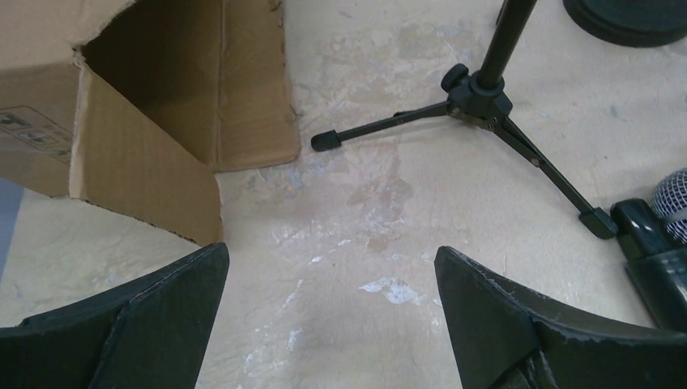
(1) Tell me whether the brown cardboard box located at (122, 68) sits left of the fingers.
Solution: Yep.
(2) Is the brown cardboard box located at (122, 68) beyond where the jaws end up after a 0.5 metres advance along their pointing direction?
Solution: Nope.
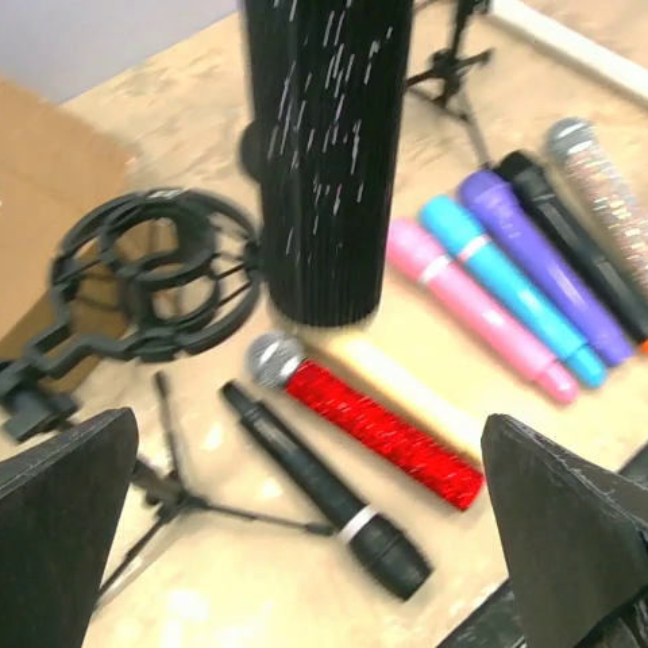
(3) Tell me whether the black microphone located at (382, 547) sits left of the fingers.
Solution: Nope.
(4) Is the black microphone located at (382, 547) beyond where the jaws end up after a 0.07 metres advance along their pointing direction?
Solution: Yep.
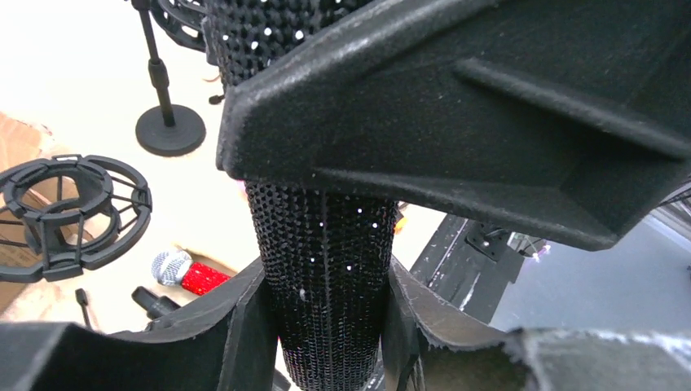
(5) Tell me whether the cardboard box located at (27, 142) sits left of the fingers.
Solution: Yep.
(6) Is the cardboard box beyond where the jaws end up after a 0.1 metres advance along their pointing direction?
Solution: Yep.
